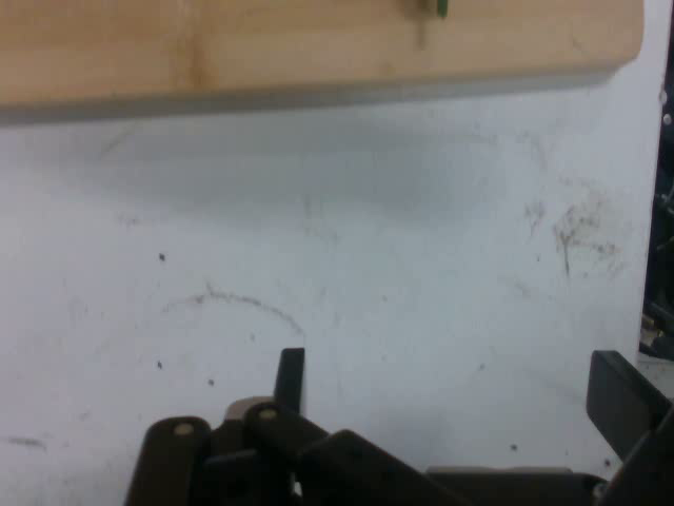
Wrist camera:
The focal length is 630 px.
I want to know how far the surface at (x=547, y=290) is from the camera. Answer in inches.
about 11.3 in
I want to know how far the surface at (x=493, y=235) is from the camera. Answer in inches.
about 11.3 in
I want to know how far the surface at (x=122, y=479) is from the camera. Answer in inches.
about 11.6 in
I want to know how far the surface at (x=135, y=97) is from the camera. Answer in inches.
about 10.7 in
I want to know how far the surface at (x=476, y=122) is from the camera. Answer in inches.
about 11.1 in
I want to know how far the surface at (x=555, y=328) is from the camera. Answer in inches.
about 11.4 in
